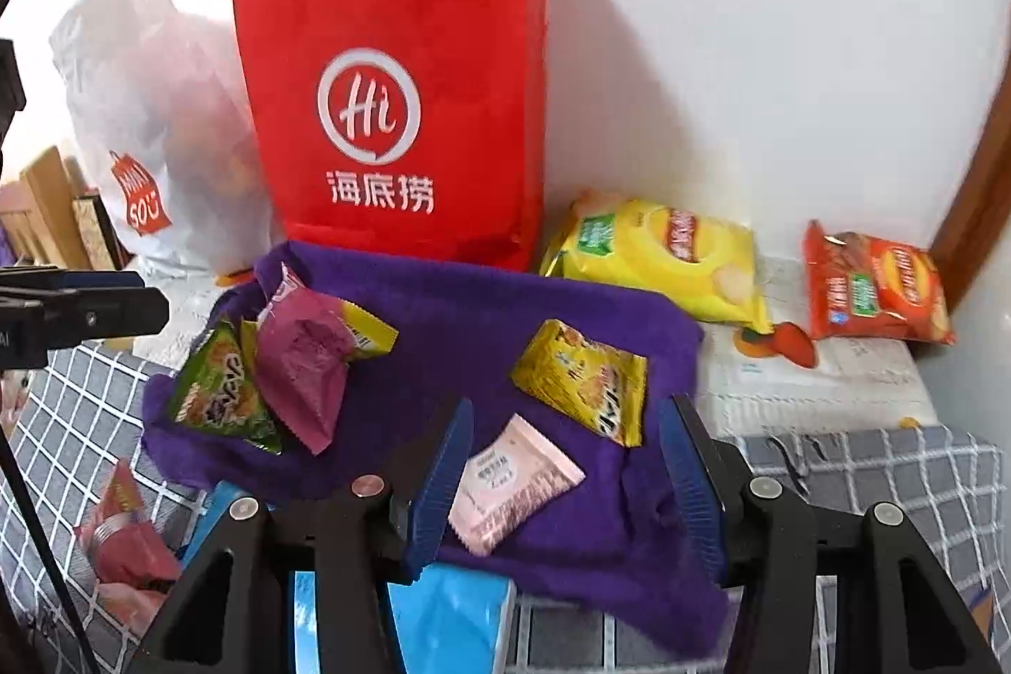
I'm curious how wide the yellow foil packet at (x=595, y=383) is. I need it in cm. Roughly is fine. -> 5 cm
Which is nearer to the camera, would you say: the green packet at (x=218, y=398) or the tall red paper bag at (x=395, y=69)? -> the green packet
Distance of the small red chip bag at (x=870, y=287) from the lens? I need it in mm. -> 338 mm
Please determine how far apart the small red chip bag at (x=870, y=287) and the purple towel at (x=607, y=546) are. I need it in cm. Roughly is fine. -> 33 cm
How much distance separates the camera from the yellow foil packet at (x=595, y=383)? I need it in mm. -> 243 mm
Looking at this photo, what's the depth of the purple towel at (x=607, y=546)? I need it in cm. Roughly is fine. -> 20 cm
